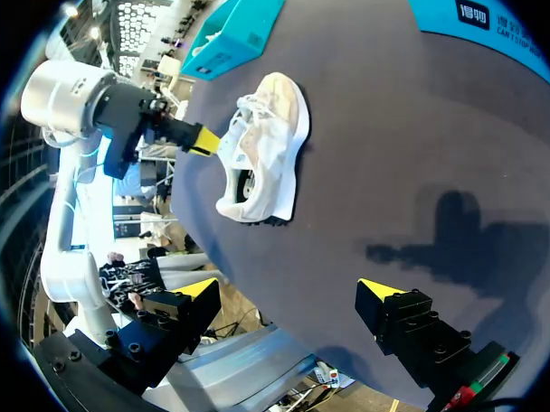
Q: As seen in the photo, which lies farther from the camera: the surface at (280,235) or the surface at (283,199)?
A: surface at (280,235)
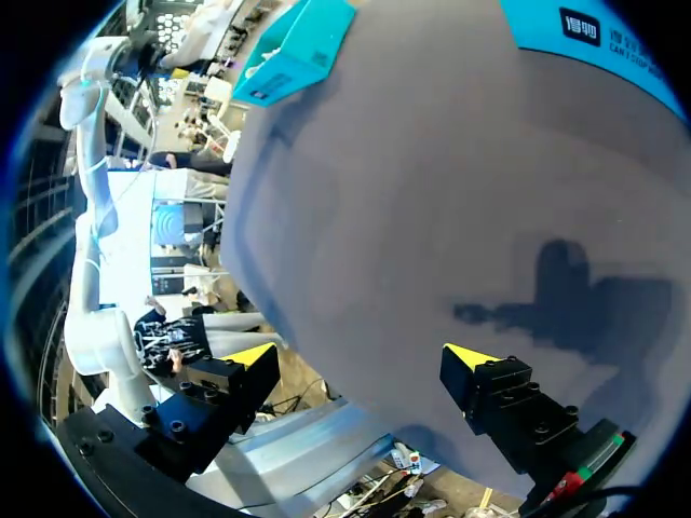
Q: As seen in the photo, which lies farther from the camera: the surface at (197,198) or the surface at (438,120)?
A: surface at (197,198)
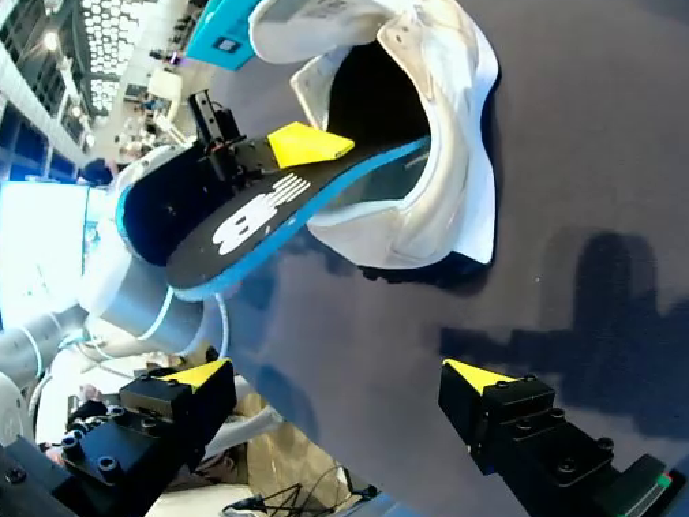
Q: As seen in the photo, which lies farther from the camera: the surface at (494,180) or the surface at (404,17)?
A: surface at (494,180)
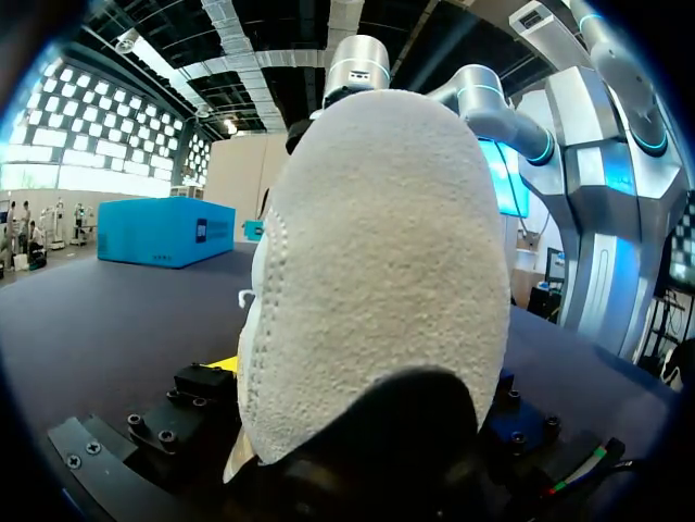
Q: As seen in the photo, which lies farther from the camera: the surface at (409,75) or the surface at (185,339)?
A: surface at (409,75)
